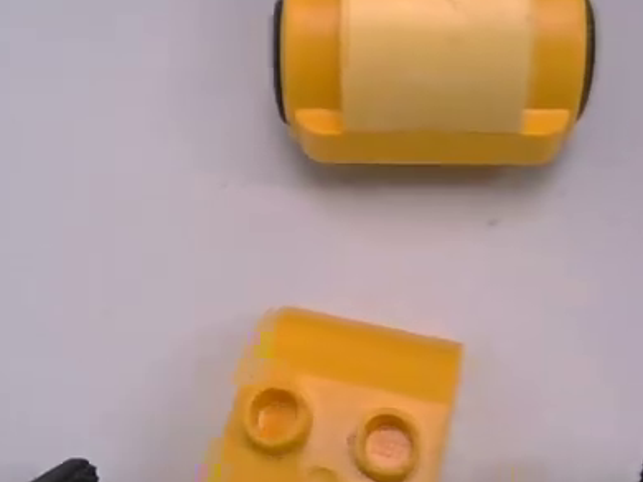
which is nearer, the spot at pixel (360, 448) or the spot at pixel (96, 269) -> The spot at pixel (360, 448) is nearer.
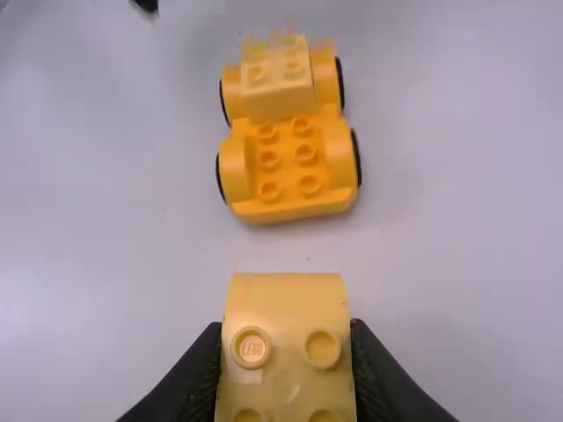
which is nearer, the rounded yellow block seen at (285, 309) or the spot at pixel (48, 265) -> The rounded yellow block seen at (285, 309) is nearer.
